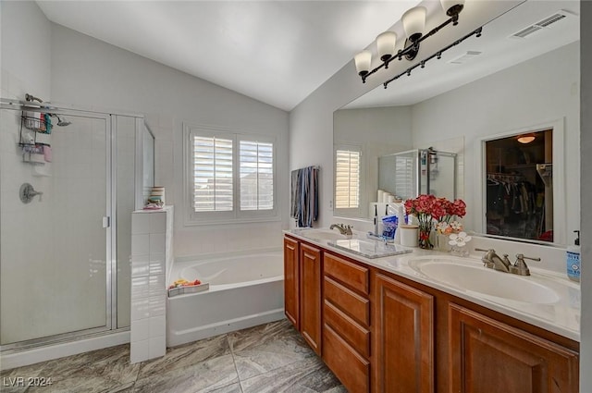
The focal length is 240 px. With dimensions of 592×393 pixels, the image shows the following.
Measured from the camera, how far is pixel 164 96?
2.90 metres

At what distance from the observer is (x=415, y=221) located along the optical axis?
1.66m

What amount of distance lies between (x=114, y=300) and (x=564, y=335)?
9.34ft

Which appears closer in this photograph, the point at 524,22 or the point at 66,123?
the point at 524,22

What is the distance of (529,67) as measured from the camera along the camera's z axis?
110 cm

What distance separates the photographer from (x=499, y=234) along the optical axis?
4.08 ft

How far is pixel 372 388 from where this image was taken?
1223 millimetres

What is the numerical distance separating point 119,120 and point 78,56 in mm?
1125

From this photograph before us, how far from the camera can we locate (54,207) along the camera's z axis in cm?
215

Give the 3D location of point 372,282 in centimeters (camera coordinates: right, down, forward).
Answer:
(39, 44, 123)

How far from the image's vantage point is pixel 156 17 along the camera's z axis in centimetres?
209

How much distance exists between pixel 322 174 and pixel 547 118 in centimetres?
183

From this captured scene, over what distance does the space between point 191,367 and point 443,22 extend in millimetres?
2831

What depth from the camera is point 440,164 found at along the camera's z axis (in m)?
1.52

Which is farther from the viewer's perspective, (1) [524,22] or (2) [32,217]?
(2) [32,217]

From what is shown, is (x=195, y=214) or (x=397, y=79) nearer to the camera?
(x=397, y=79)

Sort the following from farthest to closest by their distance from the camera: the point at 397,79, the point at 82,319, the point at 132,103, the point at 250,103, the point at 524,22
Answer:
the point at 250,103 → the point at 132,103 → the point at 82,319 → the point at 397,79 → the point at 524,22

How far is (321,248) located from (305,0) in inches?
67.1

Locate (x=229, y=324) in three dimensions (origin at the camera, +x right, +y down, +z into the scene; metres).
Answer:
(-0.61, 1.18, 2.22)

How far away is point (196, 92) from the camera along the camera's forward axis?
3.06 meters

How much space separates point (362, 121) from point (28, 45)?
3.04 meters

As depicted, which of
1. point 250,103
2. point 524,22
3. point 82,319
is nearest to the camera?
point 524,22

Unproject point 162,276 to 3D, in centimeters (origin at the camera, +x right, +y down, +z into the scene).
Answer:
(-108, 64, 194)
